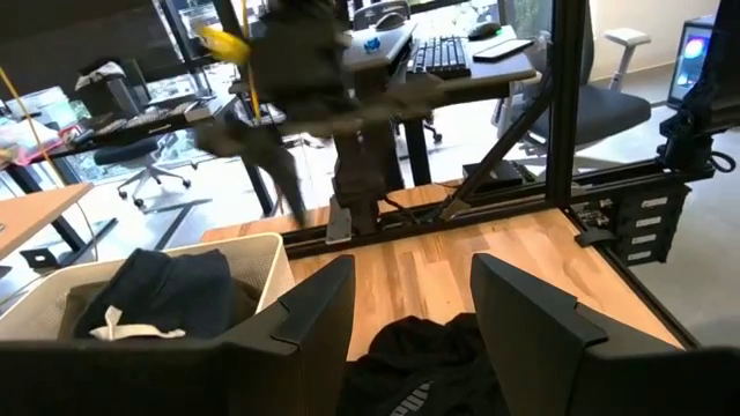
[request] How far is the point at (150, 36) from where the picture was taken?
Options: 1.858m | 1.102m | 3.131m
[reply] 3.131m
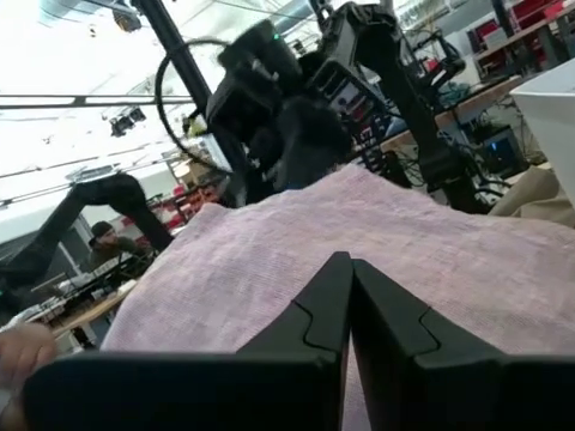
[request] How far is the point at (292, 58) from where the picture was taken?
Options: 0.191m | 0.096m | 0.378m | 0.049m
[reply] 0.378m
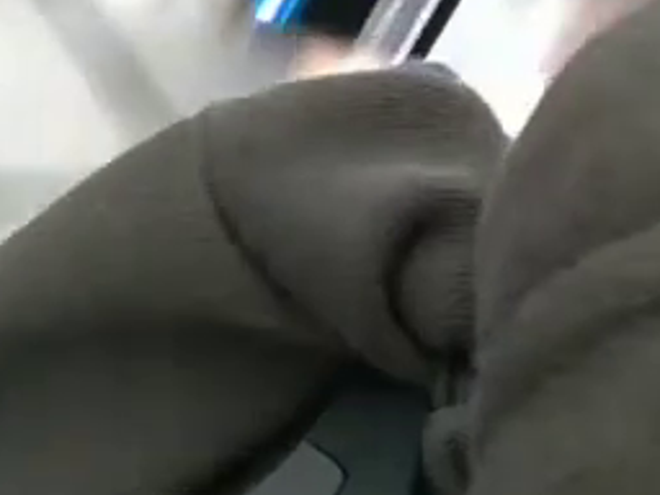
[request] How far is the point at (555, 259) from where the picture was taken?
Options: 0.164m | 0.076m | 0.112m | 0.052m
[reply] 0.076m
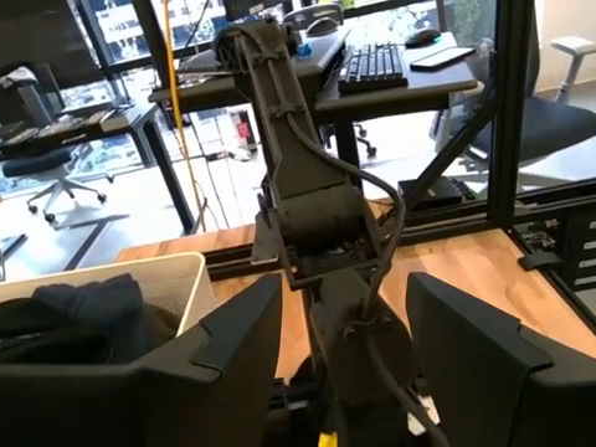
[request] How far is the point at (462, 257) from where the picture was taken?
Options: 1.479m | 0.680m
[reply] 0.680m
